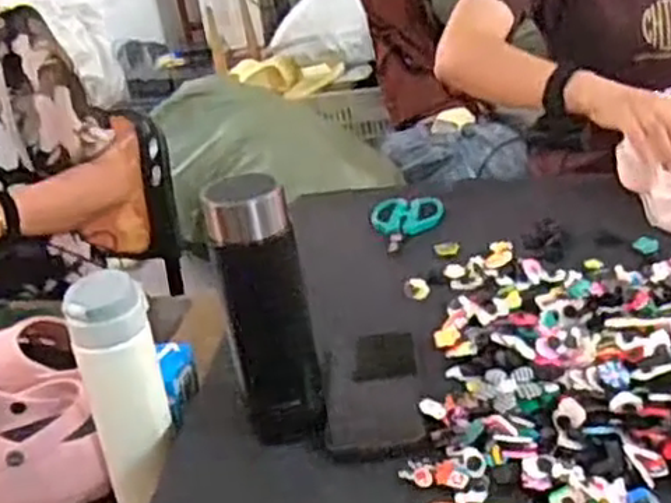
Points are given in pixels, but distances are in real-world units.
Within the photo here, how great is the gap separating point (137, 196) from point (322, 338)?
917 millimetres

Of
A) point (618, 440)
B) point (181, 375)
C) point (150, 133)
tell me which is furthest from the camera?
point (150, 133)

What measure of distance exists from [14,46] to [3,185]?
0.640ft

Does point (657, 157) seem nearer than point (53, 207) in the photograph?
Yes

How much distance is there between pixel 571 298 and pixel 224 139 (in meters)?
1.843

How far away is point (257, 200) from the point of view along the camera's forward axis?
0.635 m

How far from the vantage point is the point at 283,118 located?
261.7 cm

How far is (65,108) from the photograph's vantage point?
1295mm

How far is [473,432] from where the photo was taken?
25.92 inches

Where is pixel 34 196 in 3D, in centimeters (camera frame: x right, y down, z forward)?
(-44.0, -8.0, 132.2)

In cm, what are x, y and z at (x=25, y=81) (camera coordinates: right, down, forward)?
(-43.6, -23.9, 128.0)

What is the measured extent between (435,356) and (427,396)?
2.39 inches

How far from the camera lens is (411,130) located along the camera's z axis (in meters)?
2.589

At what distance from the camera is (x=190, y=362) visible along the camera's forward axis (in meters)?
0.855

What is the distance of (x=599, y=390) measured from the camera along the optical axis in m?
0.661

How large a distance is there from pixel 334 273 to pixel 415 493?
0.358 metres

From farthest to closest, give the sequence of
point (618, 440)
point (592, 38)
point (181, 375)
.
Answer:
point (592, 38)
point (181, 375)
point (618, 440)

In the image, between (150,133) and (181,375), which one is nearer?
(181,375)

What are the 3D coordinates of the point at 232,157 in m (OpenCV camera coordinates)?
(-0.287, -0.264, 2.503)

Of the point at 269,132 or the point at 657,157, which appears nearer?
the point at 657,157

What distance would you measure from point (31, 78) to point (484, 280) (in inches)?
30.05

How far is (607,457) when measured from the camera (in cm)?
61.1

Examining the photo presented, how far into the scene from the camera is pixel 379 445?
2.226 feet
